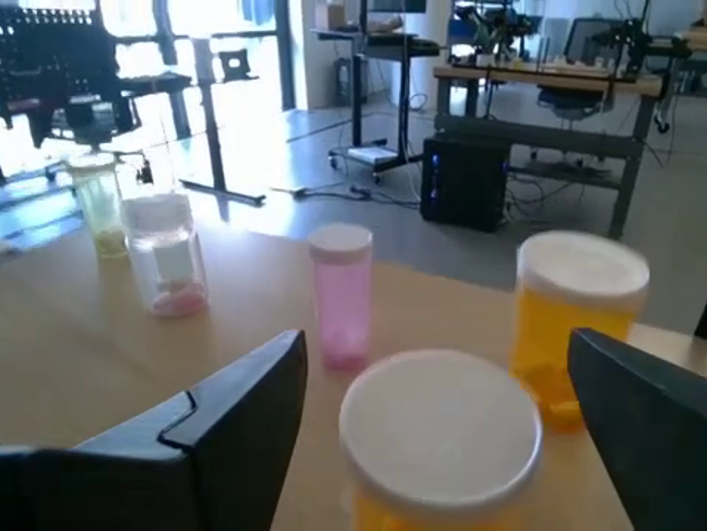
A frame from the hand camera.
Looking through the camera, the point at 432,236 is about 2.68 m away.
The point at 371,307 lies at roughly 0.26 m from the camera.
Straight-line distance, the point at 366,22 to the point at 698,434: 3.61 m.
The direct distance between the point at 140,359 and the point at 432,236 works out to 2.52 m.
